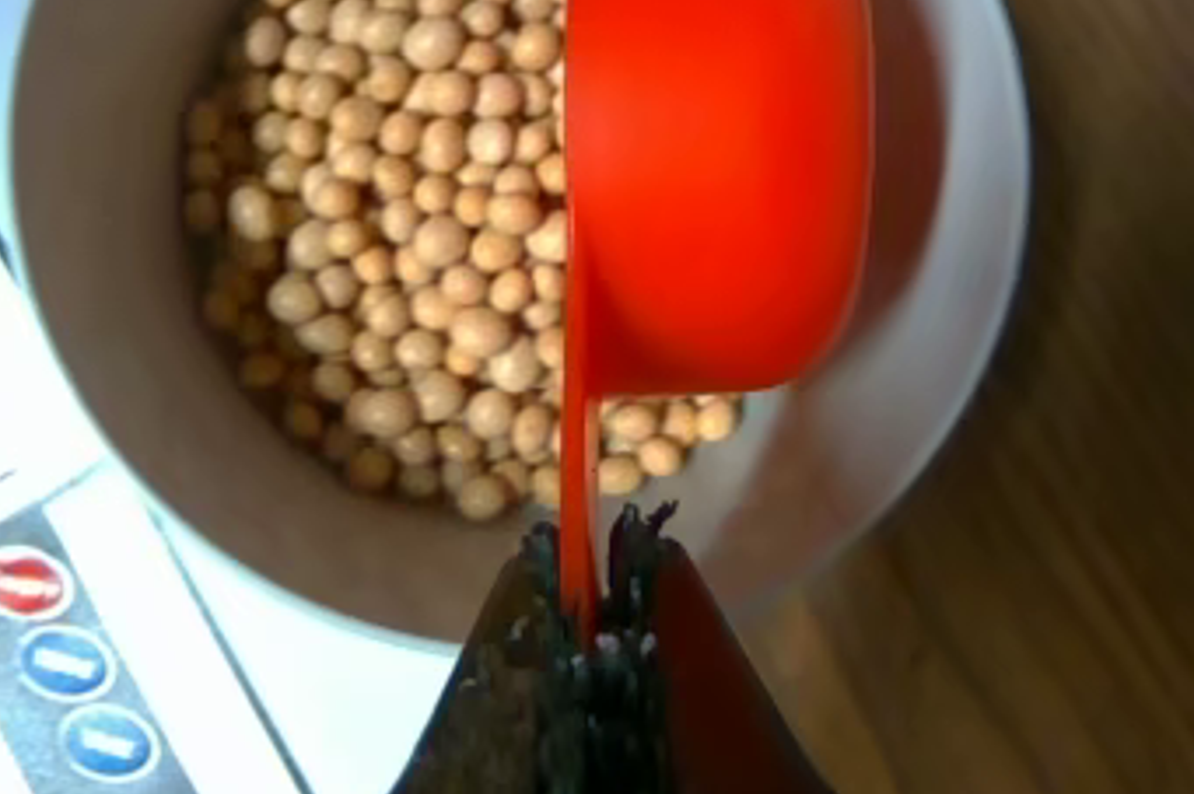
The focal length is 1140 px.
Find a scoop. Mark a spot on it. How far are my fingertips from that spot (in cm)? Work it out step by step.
Where the fingertips would meet: at (560, 648), depth ~ 9.5 cm
Scoop: at (719, 5), depth ~ 10.4 cm
Ahead = object depth - fingertip depth = 10.4 - 9.5 = 0.9 cm
Right of the fingertips ~ 1.5 cm
Down from the fingertips ~ -5.6 cm
Straight-line distance = sqrt(ahead**2 + right**2 + down**2) = sqrt(0.9**2 + 1.5**2 + (-5.6)**2) = 5.9 cm
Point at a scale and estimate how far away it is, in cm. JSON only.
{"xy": [96, 704], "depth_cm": 18.0}
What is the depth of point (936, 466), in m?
0.217
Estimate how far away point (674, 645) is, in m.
0.073
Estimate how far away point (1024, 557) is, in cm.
21.6
